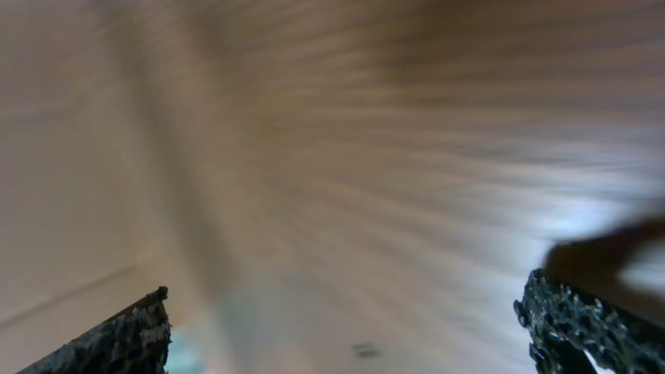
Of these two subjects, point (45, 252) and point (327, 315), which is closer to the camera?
point (327, 315)

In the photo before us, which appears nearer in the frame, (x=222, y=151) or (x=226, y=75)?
(x=226, y=75)

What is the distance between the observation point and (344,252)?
0.593 ft

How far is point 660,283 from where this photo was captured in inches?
3.14

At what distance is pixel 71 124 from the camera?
0.711m

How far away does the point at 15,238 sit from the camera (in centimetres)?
68.9

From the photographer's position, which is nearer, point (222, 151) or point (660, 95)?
point (660, 95)

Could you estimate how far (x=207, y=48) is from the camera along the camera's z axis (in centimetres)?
22.5

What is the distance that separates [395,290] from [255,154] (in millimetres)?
123

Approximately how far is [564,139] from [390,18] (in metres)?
0.063

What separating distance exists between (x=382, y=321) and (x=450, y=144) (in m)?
0.103

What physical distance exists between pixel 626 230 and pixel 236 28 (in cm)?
18.8

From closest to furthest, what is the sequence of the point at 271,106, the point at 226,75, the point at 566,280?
the point at 566,280, the point at 271,106, the point at 226,75

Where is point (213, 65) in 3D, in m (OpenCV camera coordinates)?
(-0.078, -0.079, 0.228)

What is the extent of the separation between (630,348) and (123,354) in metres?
0.103

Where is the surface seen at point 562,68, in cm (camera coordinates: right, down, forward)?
(5.4, -2.8, 8.1)

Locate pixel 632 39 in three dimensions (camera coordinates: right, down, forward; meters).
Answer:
(0.060, -0.030, 0.070)

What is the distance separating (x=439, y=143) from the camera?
0.114 meters

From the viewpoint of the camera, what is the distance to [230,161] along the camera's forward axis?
26.2 centimetres

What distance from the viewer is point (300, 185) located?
0.193 m

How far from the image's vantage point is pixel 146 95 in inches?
15.55

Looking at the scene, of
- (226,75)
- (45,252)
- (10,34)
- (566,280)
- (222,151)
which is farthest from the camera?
(45,252)
